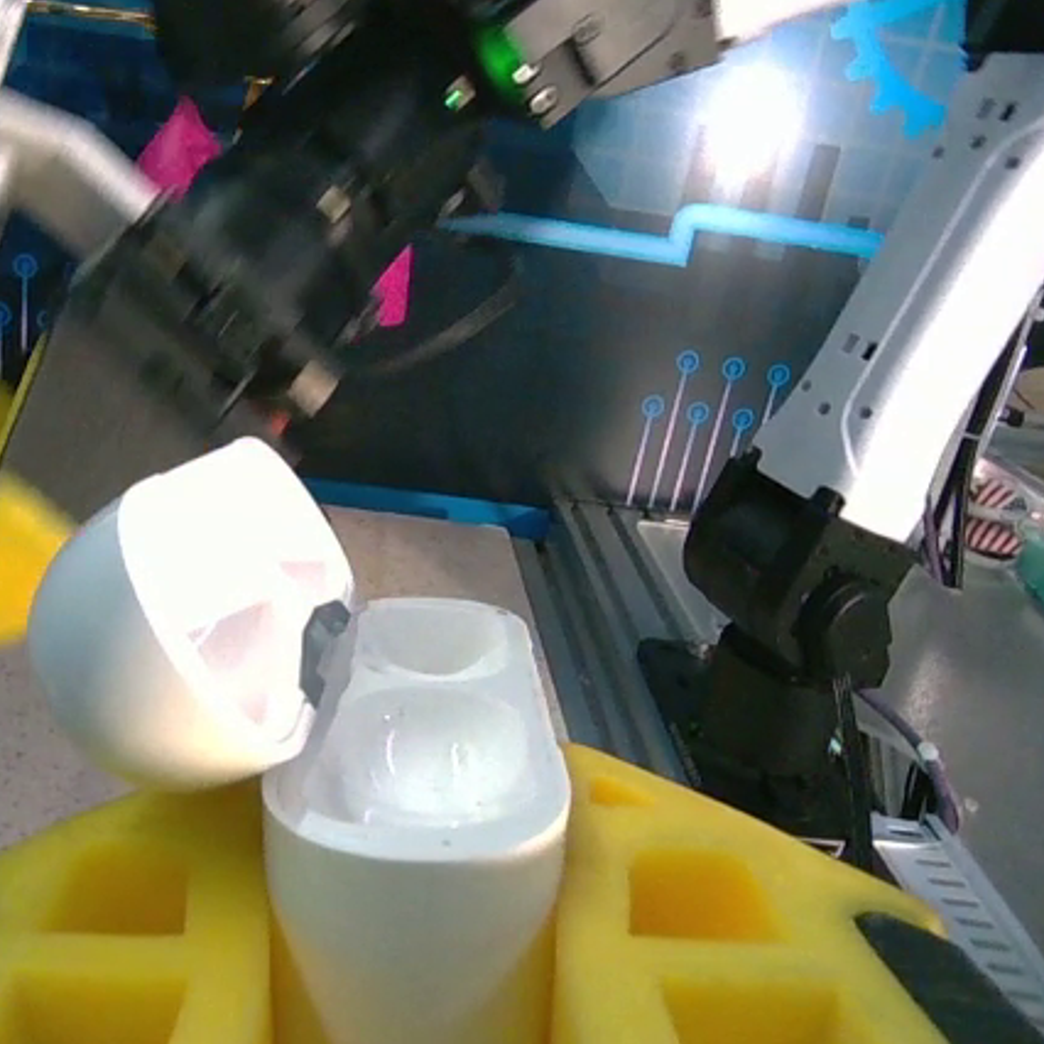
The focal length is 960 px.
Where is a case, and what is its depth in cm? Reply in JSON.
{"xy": [415, 792], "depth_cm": 6.2}
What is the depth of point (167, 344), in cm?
20.4
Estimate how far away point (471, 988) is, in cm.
5.9
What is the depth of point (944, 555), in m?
0.73
